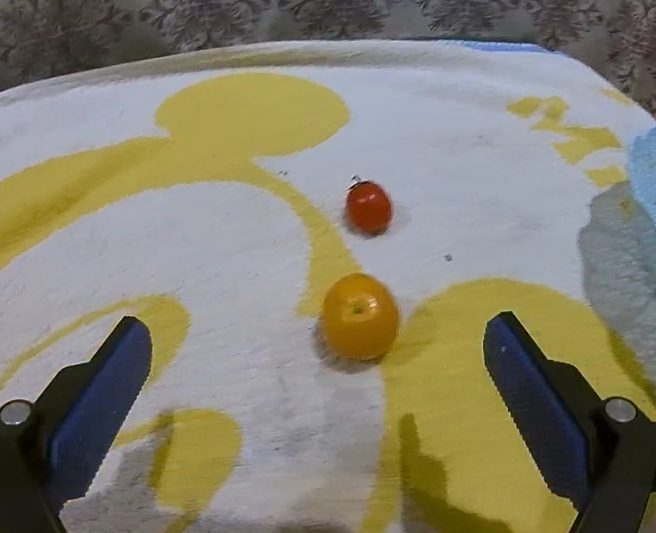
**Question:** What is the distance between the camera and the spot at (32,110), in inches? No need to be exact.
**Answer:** about 12 inches

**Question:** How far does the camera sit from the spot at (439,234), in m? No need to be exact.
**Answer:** about 0.25 metres

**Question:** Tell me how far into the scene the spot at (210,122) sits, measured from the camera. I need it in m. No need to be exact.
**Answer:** about 0.31 metres

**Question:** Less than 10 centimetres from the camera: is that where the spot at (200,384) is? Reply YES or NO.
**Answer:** NO

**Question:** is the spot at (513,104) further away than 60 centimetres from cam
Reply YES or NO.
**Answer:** NO

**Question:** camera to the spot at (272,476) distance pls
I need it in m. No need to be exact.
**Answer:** about 0.16 metres

